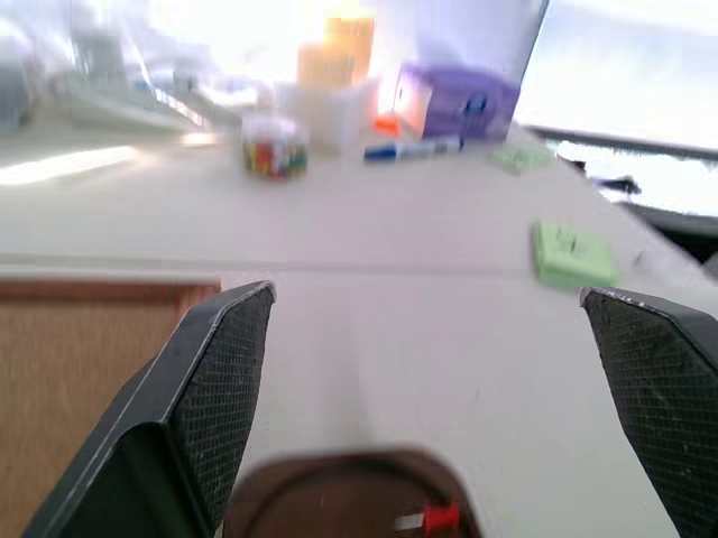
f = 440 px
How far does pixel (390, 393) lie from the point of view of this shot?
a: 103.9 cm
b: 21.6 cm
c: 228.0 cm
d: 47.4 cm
b

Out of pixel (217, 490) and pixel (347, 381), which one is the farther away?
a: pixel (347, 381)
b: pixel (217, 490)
a

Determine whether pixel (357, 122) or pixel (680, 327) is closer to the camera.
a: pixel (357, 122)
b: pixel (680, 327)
b

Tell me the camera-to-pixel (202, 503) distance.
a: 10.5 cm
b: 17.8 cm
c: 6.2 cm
c

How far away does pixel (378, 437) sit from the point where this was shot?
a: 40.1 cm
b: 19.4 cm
b

